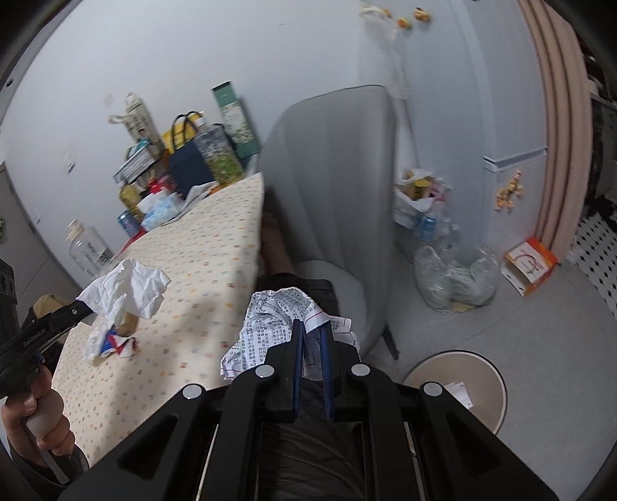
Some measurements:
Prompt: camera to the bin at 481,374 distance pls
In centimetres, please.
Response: 36.8 cm.

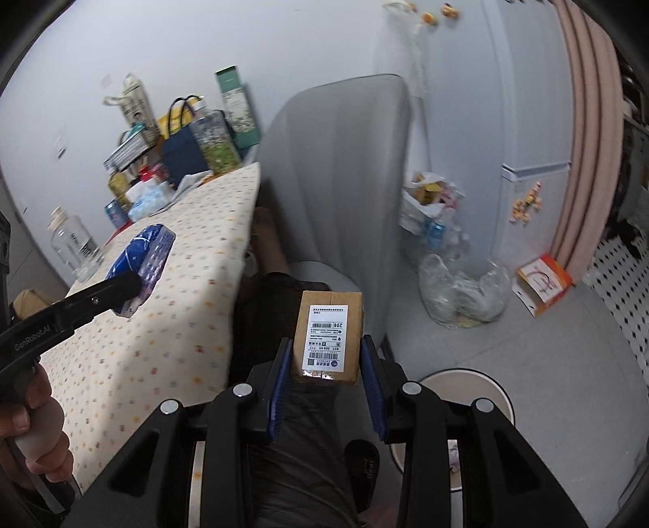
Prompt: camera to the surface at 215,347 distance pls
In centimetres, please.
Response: 22.7 cm.

